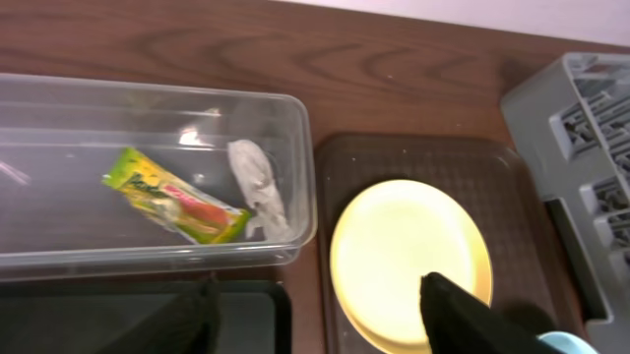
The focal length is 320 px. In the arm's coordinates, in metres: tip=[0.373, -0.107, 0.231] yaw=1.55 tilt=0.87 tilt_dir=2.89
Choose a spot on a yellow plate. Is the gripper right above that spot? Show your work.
Yellow plate: pixel (408, 235)
Where the gripper would land: (252, 300)
Error right in the image ≈ 0.169 m
Error up in the image ≈ 0.072 m
Image right, in the arm's axes = (cos(yaw), sin(yaw)) = (cos(1.55), sin(1.55)) = (0.021, 1.000)
Image up, in the arm's axes = (-sin(yaw), cos(yaw)) = (-1.000, 0.021)
Move = error right × image right + error up × image up = 0.169 × (0.021, 1.000) + 0.072 × (-1.000, 0.021) = (-0.068, 0.171) m
New position = tip + move = (0.373, -0.107) + (-0.068, 0.171) = (0.305, 0.064) m
Distance to move = √((-0.068)² + 0.171²) = 0.184 m
Lined up (within 0.02 m)? 0.184 ≥ 0.02, so no
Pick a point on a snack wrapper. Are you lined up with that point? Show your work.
Snack wrapper: pixel (191, 212)
Where the gripper would land: (252, 300)
Error right in the image ≈ -0.065 m
Error up in the image ≈ 0.077 m
Image right, in the arm's axes = (cos(yaw), sin(yaw)) = (cos(1.55), sin(1.55)) = (0.021, 1.000)
Image up, in the arm's axes = (-sin(yaw), cos(yaw)) = (-1.000, 0.021)
Move = error right × image right + error up × image up = -0.065 × (0.021, 1.000) + 0.077 × (-1.000, 0.021) = (-0.078, -0.063) m
New position = tip + move = (0.373, -0.107) + (-0.078, -0.063) = (0.295, -0.170) m
Distance to move = √((-0.078)² + (-0.063)²) = 0.100 m
Lined up (within 0.02 m)? 0.100 ≥ 0.02, so no
